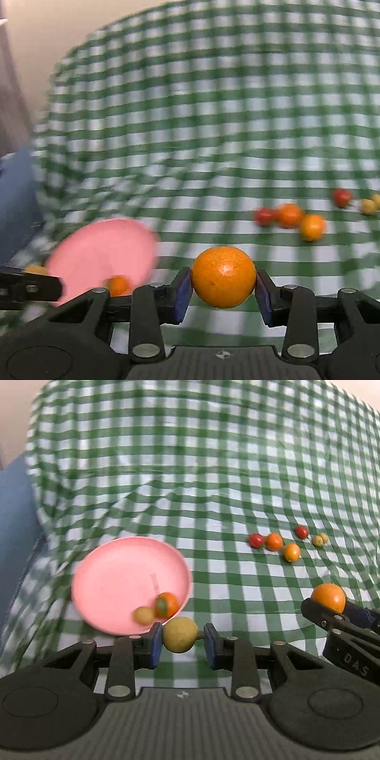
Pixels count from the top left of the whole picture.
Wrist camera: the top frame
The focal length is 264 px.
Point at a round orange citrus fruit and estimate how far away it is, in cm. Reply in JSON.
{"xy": [223, 276], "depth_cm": 12.8}
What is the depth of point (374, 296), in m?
0.265
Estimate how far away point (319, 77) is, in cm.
55.4
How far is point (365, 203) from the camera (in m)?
0.404
